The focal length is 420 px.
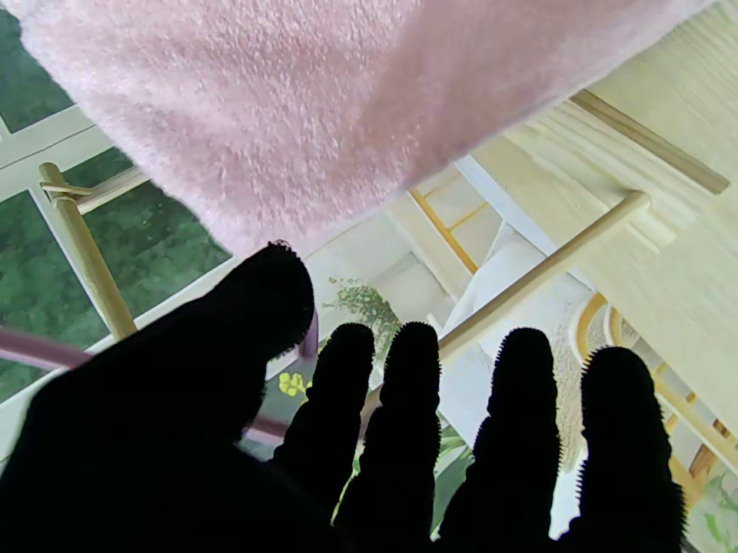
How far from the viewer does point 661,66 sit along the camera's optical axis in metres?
0.244

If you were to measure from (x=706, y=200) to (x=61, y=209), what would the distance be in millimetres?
463

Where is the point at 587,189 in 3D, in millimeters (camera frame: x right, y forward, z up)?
(170, 343, 68)

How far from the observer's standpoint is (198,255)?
46.5 centimetres

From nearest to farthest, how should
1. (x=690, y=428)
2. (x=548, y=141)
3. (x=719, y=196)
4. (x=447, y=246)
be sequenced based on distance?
(x=719, y=196)
(x=548, y=141)
(x=690, y=428)
(x=447, y=246)

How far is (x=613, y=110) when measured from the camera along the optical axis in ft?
0.928

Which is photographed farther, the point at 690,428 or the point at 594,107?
the point at 690,428

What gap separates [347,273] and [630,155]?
301 millimetres

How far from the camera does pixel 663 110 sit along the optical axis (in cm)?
25.9

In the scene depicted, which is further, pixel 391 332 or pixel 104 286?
pixel 391 332

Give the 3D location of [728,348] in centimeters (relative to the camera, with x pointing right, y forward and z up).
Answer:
(26.7, 33.0, -5.4)

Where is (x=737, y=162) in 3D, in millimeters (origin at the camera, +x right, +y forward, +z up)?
(203, 244, 63)

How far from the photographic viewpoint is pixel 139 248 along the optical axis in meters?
0.451

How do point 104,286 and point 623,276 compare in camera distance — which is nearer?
point 104,286

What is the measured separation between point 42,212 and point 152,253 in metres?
0.140

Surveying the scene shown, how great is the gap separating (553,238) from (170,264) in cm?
40.1

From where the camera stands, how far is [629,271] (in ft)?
1.206

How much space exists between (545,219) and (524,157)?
0.067m

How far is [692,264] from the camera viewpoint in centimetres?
31.2

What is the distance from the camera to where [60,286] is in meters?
0.424

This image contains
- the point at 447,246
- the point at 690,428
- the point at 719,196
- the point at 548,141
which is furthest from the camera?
the point at 447,246

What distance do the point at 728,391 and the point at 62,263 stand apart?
0.637m

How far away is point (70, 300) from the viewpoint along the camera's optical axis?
419mm
